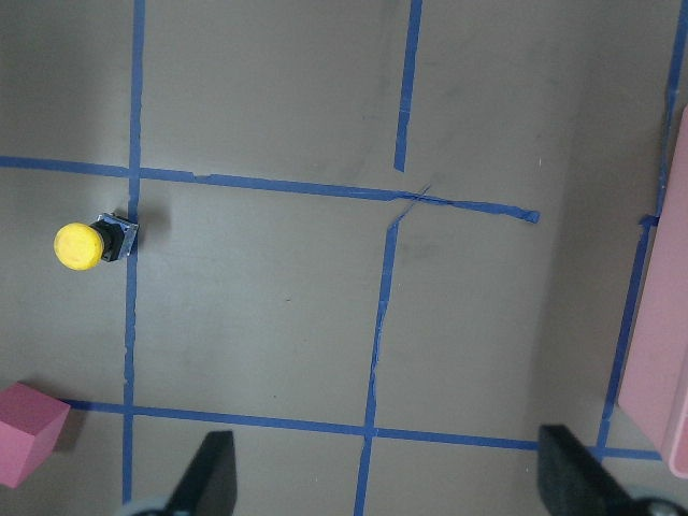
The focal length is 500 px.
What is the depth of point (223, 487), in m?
0.131
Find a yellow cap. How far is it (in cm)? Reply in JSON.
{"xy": [80, 246], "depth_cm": 39.5}
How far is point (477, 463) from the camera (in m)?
0.508
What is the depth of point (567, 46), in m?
0.439
